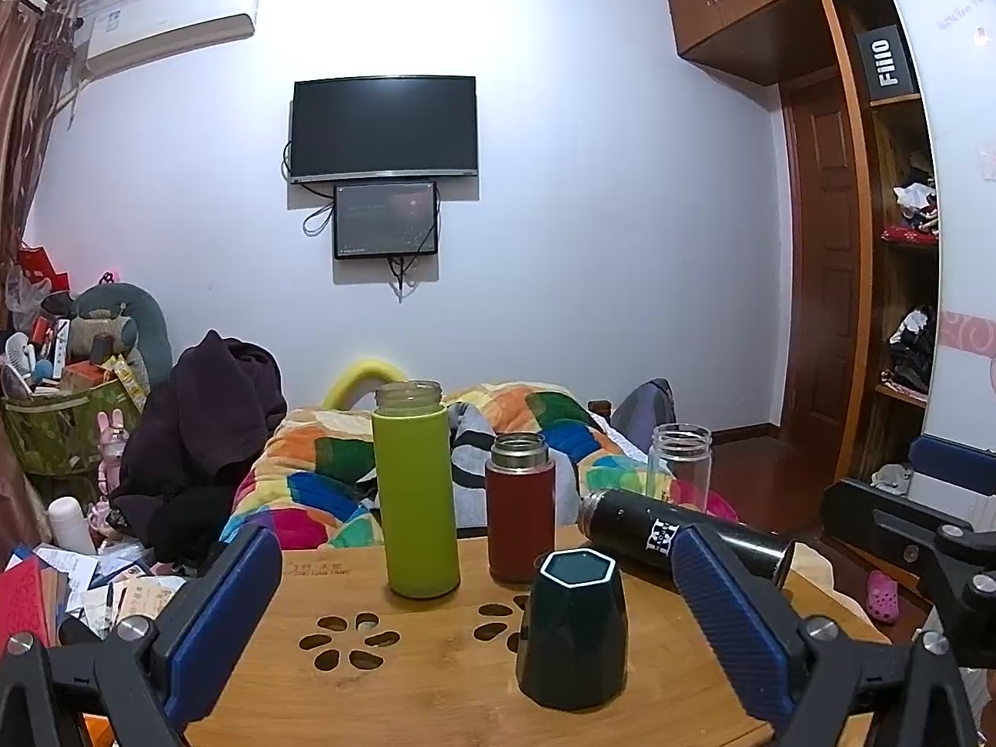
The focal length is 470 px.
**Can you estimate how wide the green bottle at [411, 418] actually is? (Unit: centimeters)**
5.9 cm

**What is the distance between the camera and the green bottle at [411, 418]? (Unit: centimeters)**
35.2 cm

